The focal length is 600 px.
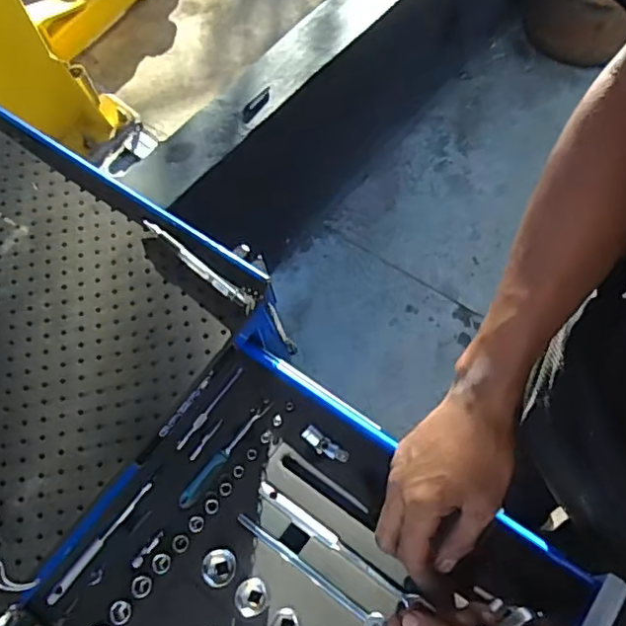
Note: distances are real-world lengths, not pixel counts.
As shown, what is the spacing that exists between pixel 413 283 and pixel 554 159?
122.4cm

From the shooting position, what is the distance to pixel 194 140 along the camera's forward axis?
52.14 inches

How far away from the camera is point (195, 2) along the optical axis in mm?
2267

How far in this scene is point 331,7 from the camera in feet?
4.55

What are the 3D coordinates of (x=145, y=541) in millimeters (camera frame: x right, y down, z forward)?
(-152, 208, 541)

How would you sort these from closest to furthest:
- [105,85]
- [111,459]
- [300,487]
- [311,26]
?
1. [111,459]
2. [300,487]
3. [311,26]
4. [105,85]

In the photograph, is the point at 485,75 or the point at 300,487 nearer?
the point at 300,487

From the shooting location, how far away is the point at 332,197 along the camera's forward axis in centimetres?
172.5

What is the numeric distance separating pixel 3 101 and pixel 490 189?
150.2 centimetres

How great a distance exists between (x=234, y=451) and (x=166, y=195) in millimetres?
879

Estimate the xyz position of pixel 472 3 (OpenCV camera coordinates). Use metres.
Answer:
(0.439, -0.846, 1.662)

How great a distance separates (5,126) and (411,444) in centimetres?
54.9

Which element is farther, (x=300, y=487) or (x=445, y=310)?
(x=445, y=310)

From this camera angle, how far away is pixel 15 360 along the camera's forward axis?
541 millimetres

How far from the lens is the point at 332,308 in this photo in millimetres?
1616

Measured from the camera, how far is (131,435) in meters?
0.50

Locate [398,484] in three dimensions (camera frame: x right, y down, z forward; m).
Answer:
(0.080, 0.160, 0.551)

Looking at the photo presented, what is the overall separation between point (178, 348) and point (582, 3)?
1.88 m

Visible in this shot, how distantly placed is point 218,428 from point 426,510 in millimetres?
211

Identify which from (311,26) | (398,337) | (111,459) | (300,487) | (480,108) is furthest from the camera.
(480,108)

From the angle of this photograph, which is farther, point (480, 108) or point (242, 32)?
point (242, 32)

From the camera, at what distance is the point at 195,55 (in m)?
2.21

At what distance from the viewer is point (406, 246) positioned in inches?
66.63
